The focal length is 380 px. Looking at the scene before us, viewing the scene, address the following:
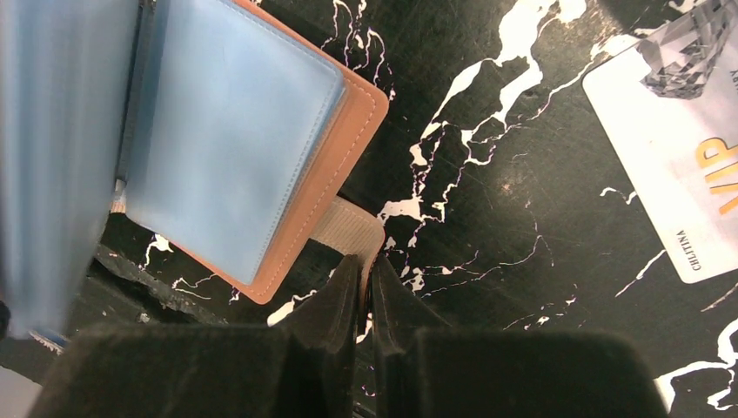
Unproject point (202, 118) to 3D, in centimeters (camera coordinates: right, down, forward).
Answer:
(-5.3, -3.0, 11.9)

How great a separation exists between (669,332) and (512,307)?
59 millimetres

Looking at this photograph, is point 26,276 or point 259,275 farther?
point 259,275

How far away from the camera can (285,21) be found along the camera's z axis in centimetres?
11.5

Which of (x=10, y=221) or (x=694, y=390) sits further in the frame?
(x=694, y=390)

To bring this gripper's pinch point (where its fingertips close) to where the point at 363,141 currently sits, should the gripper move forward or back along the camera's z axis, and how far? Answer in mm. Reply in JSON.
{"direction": "back", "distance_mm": 30}

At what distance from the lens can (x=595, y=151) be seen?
117 mm

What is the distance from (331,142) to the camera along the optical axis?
117 mm

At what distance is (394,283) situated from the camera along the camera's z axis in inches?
4.31

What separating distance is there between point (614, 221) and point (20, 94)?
173 mm

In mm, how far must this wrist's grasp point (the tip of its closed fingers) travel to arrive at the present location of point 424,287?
27

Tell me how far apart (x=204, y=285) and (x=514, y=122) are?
150 mm

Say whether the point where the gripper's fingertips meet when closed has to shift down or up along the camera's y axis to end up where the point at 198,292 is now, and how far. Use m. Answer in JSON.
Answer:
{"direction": "down", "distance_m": 0.019}

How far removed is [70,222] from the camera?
0.383 feet

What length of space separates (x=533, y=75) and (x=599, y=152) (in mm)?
33

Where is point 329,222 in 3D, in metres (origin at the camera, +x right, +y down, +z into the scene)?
(-0.015, 0.004, 0.143)

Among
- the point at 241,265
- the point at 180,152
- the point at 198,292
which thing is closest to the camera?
the point at 180,152

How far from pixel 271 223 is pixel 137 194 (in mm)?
52

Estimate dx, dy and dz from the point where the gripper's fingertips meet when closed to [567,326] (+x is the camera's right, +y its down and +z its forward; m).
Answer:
(0.081, 0.027, 0.001)

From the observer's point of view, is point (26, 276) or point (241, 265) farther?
point (241, 265)

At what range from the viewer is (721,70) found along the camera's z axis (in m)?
0.101

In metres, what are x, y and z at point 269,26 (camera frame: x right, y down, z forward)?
(-0.028, -0.053, 0.106)

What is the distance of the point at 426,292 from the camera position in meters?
0.155

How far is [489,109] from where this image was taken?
0.117 metres

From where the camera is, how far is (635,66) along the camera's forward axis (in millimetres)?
104

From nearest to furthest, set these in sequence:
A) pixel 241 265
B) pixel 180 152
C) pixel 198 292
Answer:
pixel 180 152 < pixel 241 265 < pixel 198 292

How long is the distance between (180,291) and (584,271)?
0.580 ft
